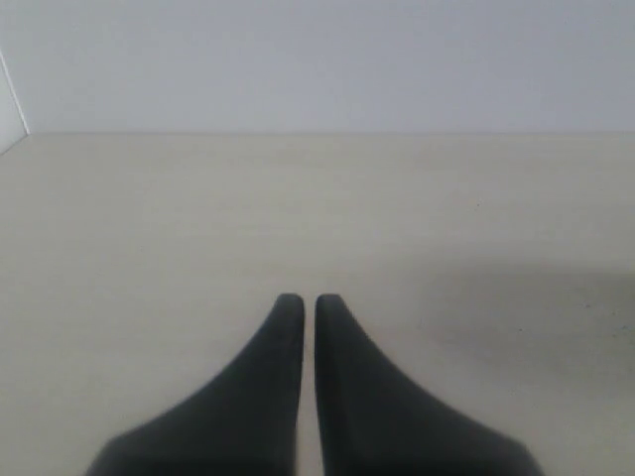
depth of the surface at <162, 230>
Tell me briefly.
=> Around 0.496 m.
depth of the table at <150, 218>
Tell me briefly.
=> Around 0.515 m.
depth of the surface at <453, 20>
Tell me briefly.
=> Around 0.596 m.
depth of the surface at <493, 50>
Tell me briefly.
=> Around 0.613 m.
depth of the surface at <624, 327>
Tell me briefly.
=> Around 0.365 m.
